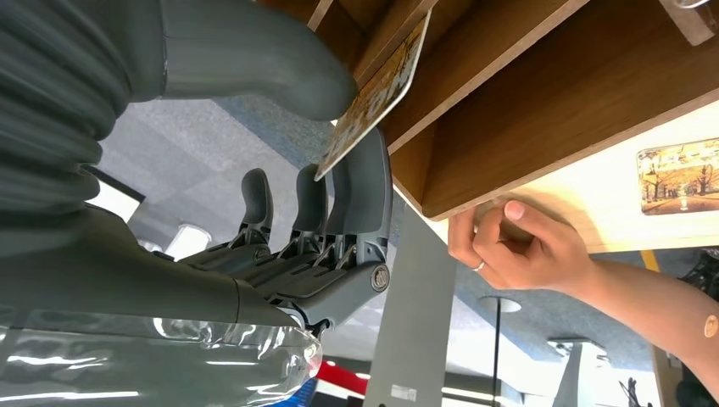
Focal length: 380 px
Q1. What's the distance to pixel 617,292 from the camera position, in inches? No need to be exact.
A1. The depth is 14 inches.

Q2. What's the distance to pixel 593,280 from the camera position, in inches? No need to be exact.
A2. The depth is 14 inches.

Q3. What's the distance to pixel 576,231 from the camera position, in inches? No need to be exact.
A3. The depth is 13 inches.

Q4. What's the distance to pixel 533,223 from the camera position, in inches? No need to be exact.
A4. The depth is 13 inches.

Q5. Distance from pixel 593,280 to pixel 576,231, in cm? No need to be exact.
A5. About 5 centimetres.

